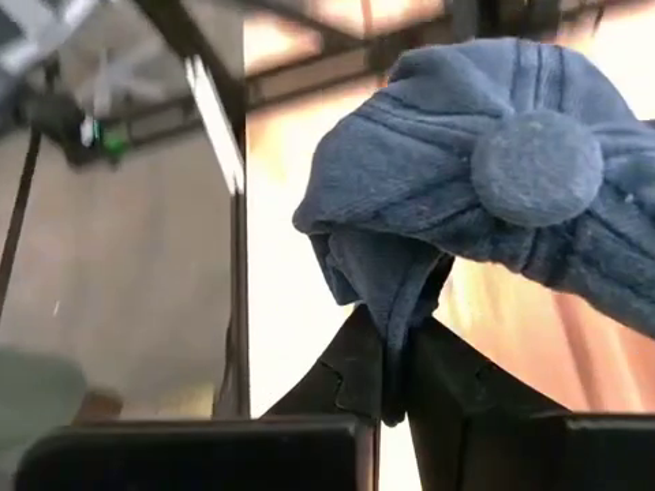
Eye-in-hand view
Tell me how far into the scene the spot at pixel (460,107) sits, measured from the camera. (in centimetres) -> 7.6 centimetres
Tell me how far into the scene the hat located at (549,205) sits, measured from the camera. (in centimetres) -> 6.0 centimetres
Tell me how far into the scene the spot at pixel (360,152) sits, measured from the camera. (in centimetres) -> 8.0 centimetres
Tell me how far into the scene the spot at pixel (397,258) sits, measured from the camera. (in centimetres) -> 8.4 centimetres
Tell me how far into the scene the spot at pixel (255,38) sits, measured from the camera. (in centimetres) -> 67.5 centimetres
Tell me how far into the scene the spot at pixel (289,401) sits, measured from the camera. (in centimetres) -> 6.3 centimetres
